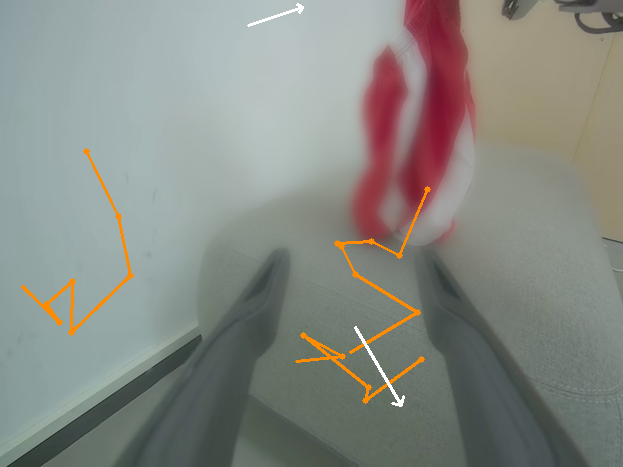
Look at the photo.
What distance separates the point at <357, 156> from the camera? 945 mm
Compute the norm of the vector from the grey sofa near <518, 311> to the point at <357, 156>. 732 mm
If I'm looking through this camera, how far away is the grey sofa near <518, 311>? 285 mm
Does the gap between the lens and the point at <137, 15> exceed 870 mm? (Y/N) N
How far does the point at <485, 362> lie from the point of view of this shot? 67 mm
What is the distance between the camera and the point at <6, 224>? 375 mm
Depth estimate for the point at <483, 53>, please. 1177 mm
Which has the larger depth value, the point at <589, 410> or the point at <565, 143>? the point at <565, 143>
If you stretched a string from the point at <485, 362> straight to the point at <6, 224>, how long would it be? 491 mm
